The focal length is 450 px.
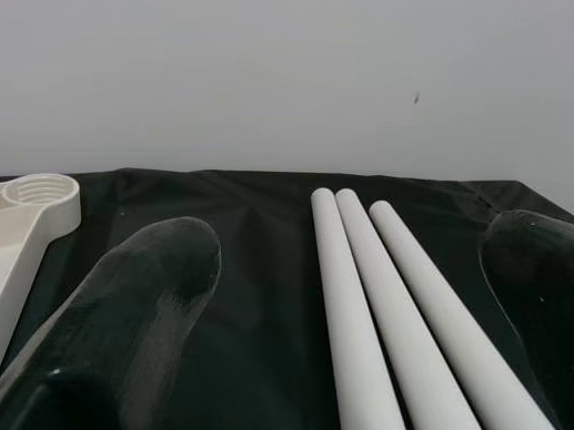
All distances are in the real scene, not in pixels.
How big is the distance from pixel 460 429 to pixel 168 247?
235 mm

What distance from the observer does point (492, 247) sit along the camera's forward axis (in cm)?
9.5

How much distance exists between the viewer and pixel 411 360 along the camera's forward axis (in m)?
0.291

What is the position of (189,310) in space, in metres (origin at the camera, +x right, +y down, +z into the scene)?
(-0.018, 0.018, 0.084)

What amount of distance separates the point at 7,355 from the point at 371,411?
22.2cm

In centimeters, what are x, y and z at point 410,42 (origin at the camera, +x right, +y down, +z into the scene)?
(14.1, -19.8, 50.7)

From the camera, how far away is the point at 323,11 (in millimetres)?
461

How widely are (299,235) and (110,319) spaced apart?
37.5 cm

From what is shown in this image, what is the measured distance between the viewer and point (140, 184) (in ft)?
1.483

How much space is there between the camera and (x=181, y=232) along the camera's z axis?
0.293ft

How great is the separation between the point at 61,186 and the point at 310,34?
0.932 ft

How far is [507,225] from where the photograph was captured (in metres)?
0.091

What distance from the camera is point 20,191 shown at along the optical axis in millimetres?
390

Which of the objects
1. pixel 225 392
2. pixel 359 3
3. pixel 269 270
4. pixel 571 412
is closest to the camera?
pixel 571 412

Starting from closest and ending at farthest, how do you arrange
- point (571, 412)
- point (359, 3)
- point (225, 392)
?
point (571, 412)
point (225, 392)
point (359, 3)

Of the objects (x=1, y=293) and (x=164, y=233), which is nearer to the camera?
(x=164, y=233)

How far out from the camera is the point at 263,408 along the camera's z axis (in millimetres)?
269

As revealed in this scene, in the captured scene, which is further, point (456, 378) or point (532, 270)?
point (456, 378)

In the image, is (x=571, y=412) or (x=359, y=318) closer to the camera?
(x=571, y=412)

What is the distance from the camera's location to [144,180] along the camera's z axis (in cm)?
46.3

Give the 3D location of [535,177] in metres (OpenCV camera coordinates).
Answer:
(0.393, -0.059, 0.690)

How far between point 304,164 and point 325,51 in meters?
0.136

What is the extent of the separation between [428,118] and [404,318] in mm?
340
